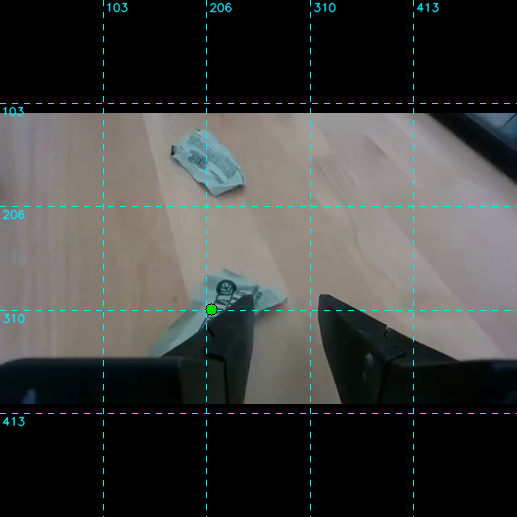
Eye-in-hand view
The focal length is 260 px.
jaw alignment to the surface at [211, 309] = left by 32 mm, down by 4 mm
